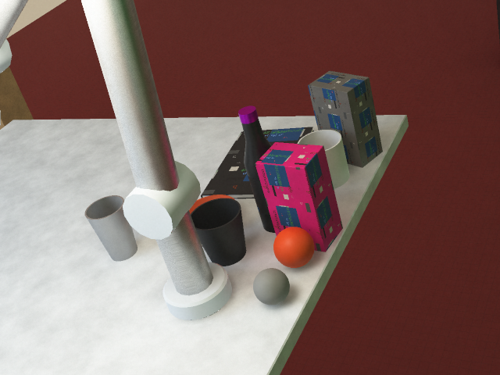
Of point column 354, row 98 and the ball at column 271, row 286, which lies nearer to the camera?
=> ball at column 271, row 286
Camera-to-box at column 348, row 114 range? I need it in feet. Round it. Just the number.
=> 4
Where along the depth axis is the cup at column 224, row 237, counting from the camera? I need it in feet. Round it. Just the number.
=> 4
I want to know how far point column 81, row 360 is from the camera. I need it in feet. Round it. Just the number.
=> 4
